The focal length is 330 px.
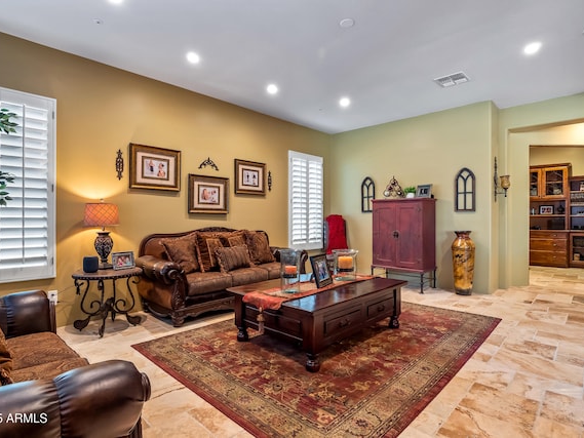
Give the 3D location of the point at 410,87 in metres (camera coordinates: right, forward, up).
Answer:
(1.66, 4.63, 1.84)

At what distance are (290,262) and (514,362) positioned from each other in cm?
210

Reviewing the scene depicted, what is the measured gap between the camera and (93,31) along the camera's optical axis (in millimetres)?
3371

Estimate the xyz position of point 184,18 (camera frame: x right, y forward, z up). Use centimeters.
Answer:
(-99, 312, 185)

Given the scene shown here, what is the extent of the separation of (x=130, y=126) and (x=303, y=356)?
11.5 feet

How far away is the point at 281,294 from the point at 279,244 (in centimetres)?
316

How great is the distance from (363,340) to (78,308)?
10.6ft

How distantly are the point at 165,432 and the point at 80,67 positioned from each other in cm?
396

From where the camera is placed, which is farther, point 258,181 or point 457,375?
point 258,181

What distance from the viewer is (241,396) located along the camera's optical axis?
90.4 inches

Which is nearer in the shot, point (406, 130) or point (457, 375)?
point (457, 375)

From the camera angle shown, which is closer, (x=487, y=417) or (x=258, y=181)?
(x=487, y=417)

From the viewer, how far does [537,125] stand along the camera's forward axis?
516 centimetres

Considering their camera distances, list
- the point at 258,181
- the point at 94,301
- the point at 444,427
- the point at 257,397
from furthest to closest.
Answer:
the point at 258,181 > the point at 94,301 > the point at 257,397 > the point at 444,427

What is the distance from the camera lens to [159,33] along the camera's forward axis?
336 centimetres

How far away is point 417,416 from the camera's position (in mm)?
2034

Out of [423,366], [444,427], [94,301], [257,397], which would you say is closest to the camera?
[444,427]

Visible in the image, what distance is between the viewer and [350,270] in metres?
3.70

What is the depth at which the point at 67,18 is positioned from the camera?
3.18 meters

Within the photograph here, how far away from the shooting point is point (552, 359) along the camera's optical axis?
110 inches

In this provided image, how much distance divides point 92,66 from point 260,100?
7.21ft

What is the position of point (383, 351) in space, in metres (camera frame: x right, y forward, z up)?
(0.83, 2.98, -1.19)

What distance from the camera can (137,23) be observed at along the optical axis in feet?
10.5
